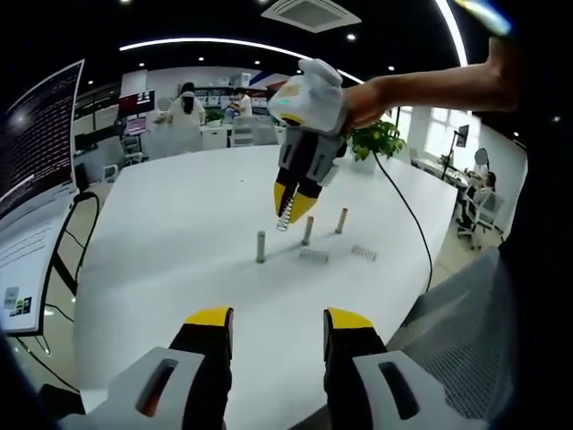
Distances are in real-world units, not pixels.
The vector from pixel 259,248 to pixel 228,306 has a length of 103 millimetres.
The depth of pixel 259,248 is 294 millimetres.
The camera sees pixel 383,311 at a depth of 238 millimetres.
